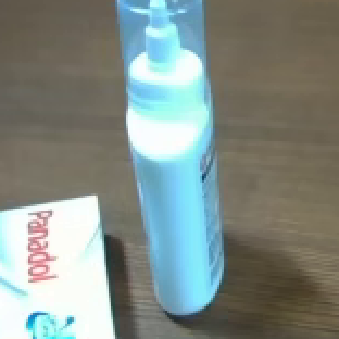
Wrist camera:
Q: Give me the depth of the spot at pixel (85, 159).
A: 0.420 meters.
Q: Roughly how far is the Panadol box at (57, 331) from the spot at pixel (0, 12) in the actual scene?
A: 0.351 meters.
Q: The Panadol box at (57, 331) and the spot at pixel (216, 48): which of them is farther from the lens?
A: The spot at pixel (216, 48).
